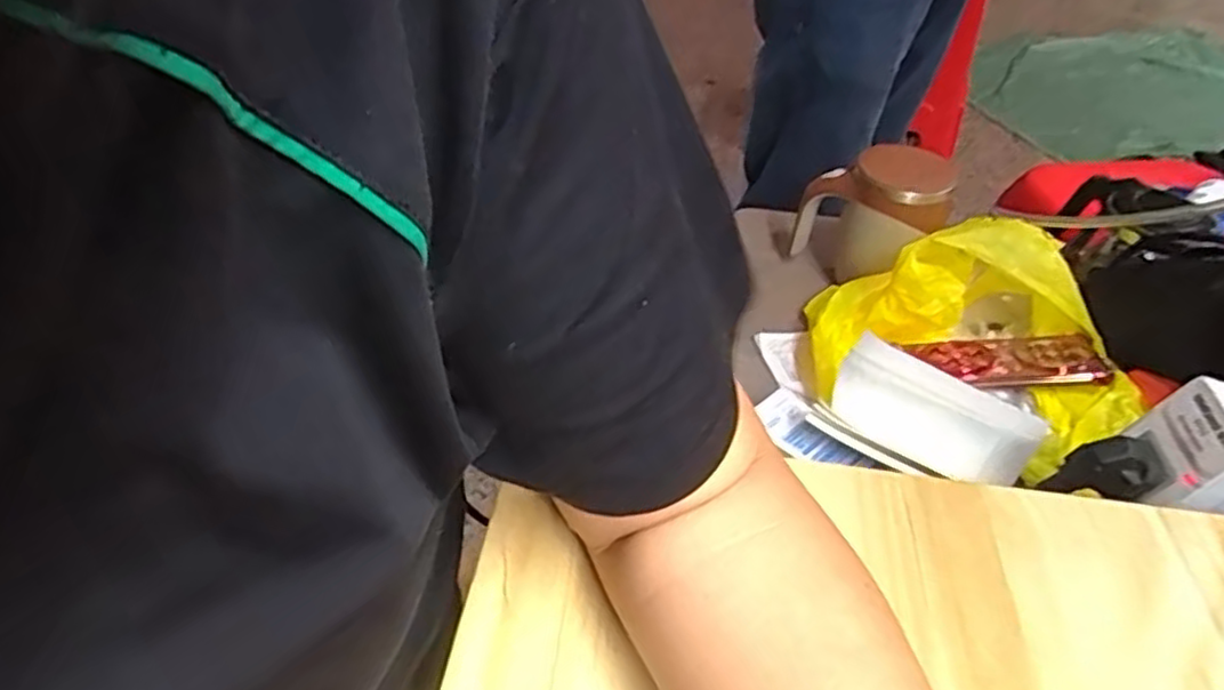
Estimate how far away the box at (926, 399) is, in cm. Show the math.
Endpoints: (837, 371), (1026, 466)
True size ≈ 14.8 cm
Size in pixels = √((1026 - 837)² + (466 - 371)²) = 212 px
Focal length ≈ 770 px
Distance from the camera = focal length · true size / size in pixels = 770 · 14.8 / 212 = 53.8 cm
